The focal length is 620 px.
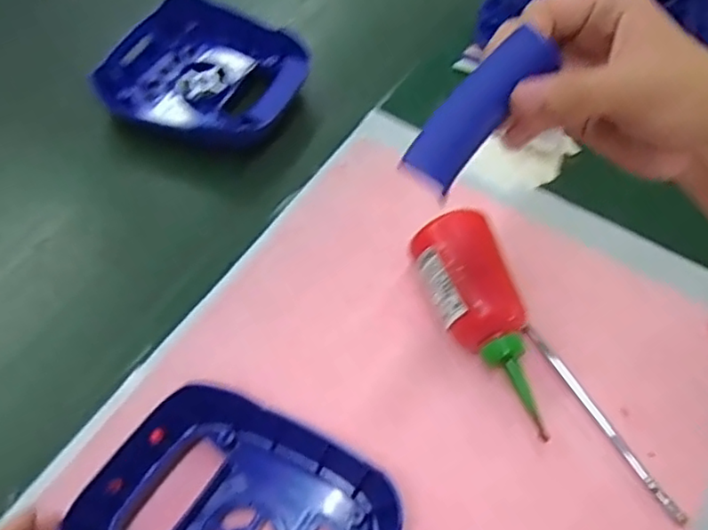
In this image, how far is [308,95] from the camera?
2.122 ft

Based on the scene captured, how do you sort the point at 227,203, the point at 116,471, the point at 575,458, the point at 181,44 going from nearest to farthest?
1. the point at 116,471
2. the point at 575,458
3. the point at 227,203
4. the point at 181,44

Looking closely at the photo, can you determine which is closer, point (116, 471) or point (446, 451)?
point (116, 471)

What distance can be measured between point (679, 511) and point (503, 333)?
16.1 centimetres

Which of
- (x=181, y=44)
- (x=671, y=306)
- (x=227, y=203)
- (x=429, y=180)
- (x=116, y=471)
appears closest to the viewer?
(x=429, y=180)

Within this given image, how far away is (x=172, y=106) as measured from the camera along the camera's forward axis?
0.599 meters

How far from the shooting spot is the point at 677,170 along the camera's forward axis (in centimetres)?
32.0

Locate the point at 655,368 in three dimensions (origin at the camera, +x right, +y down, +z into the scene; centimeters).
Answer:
(22.7, 7.8, 47.7)

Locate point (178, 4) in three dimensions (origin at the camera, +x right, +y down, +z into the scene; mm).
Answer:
(-179, -265, 642)

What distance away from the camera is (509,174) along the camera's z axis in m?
0.563

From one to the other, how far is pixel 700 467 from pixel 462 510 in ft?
0.540

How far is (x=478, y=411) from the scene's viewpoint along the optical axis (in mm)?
462

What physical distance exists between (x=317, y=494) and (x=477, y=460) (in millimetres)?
124

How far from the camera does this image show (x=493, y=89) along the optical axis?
28.5cm

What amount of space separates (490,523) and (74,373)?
340 mm

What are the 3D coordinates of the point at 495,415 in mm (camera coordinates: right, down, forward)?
(104, 111, 458)

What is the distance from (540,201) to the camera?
0.557 m

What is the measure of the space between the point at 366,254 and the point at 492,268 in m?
0.102

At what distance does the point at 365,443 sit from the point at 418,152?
0.855 feet

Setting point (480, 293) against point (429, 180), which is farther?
point (480, 293)

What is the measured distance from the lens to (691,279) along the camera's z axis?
513 mm

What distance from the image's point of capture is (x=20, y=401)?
0.475m

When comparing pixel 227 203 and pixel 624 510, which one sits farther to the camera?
pixel 227 203
